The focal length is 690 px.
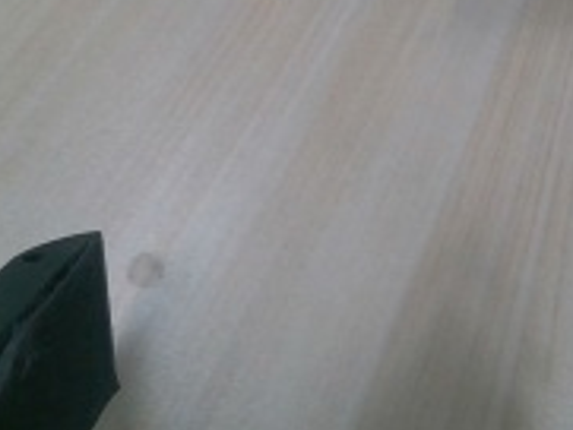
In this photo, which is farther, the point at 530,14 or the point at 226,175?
the point at 530,14

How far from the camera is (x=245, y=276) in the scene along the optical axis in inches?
4.78

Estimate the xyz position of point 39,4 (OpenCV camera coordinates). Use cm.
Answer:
(-5.1, -4.4, 14.5)

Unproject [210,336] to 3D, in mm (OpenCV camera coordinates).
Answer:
(-13, 21, 116)

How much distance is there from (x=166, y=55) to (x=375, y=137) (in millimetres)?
46

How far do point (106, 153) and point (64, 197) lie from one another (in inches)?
0.46

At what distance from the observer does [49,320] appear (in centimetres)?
7.7

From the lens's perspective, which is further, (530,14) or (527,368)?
(530,14)

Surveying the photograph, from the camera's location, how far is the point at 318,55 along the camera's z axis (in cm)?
14.6

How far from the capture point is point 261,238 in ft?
0.411

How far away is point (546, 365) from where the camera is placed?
4.70 inches

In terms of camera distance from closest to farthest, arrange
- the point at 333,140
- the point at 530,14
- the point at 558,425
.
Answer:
the point at 558,425
the point at 333,140
the point at 530,14

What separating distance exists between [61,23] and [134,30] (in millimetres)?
15

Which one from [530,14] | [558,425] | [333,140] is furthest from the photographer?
[530,14]

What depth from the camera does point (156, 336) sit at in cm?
11.5

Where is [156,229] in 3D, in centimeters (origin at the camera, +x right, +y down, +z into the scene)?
(-2.3, 0.3, 12.4)

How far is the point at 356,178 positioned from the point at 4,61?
73 mm

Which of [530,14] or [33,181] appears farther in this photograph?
[530,14]

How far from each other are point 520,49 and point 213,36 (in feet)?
0.224

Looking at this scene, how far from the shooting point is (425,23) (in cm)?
15.4

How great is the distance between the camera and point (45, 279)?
0.080 metres

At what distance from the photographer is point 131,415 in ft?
0.356
